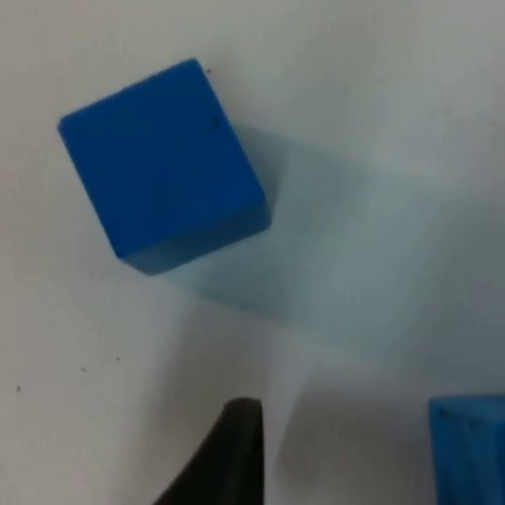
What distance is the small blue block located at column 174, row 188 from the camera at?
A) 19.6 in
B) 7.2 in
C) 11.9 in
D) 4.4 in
D

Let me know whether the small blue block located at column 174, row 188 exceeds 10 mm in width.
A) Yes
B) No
A

